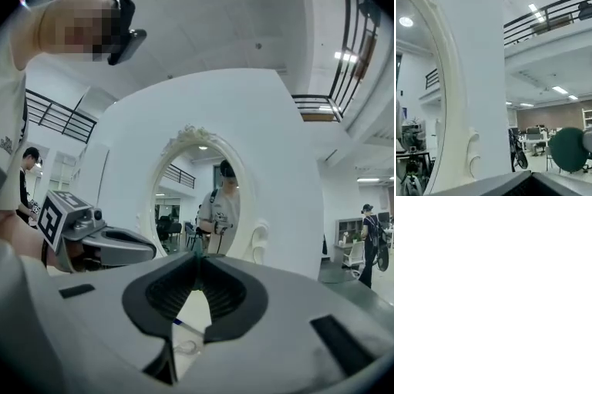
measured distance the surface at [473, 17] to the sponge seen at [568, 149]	510 millimeters
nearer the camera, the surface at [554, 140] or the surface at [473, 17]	the surface at [554, 140]
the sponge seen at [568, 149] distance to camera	142 millimeters
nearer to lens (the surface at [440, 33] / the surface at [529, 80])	the surface at [440, 33]
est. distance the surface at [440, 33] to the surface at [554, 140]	365 millimeters
